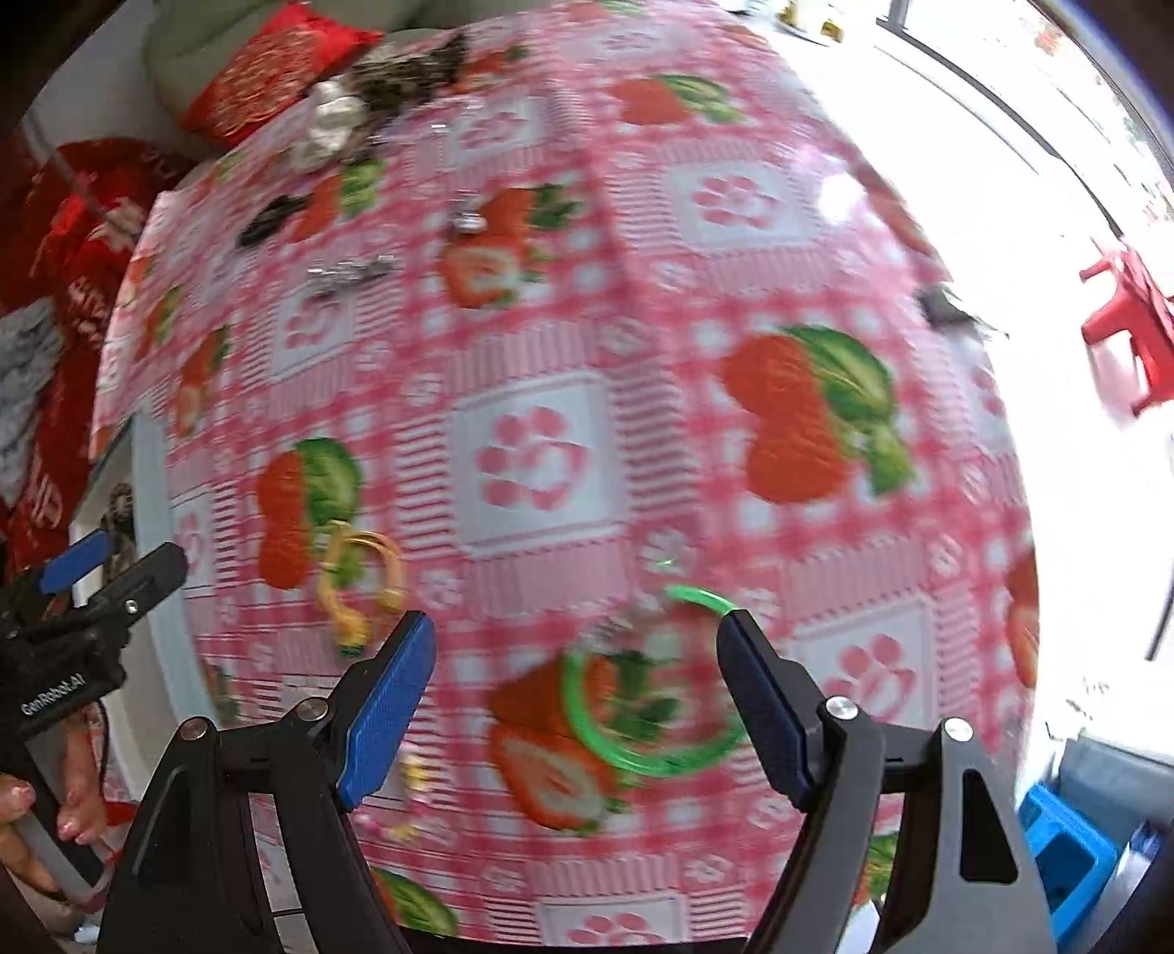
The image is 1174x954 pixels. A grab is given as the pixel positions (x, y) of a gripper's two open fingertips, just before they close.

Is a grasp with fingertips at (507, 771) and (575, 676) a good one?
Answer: No

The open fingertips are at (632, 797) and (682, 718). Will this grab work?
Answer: Yes

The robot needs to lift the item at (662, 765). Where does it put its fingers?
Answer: [[602, 776], [645, 721]]

